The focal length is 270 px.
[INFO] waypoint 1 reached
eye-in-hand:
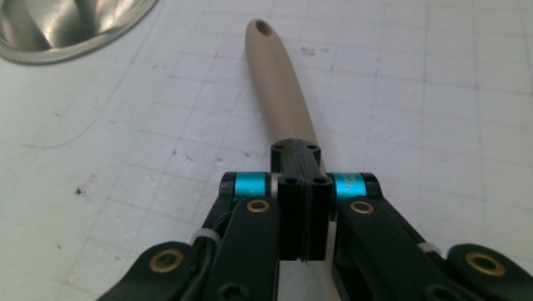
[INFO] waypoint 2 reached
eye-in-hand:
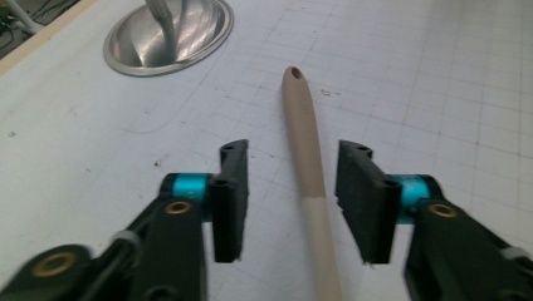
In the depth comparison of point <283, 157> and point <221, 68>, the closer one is point <283, 157>.
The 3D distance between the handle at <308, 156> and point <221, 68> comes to 13.2 centimeters.
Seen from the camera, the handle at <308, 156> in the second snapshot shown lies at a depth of 18.6 centimeters.
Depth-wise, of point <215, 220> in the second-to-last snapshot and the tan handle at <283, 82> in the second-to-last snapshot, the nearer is point <215, 220> in the second-to-last snapshot.
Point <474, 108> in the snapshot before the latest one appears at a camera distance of 13.2 centimeters.
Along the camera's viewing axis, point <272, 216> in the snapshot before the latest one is 6.3 centimeters out.
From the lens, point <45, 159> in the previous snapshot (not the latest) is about 15.3 centimeters away.
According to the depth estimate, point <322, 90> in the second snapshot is 22.9 centimeters from the camera.
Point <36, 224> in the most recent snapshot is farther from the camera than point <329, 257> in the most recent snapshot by 4.0 centimeters.
